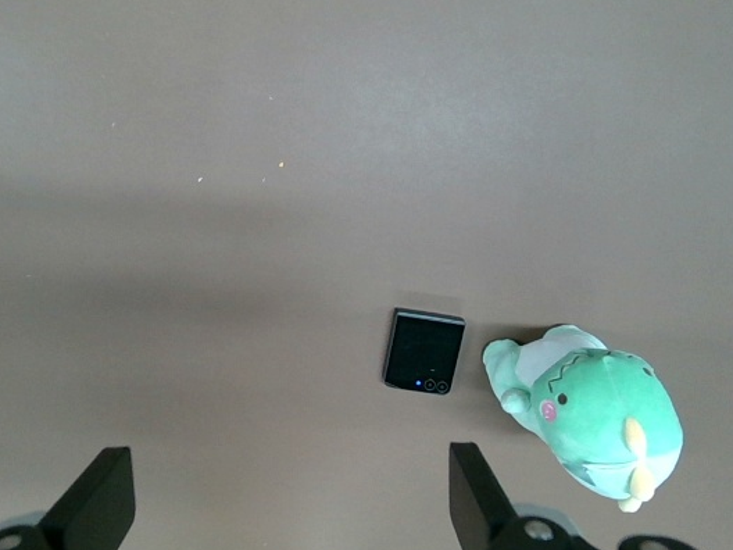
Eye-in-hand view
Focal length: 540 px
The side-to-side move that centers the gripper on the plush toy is 21.2cm right.
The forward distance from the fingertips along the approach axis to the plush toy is 22.2cm.
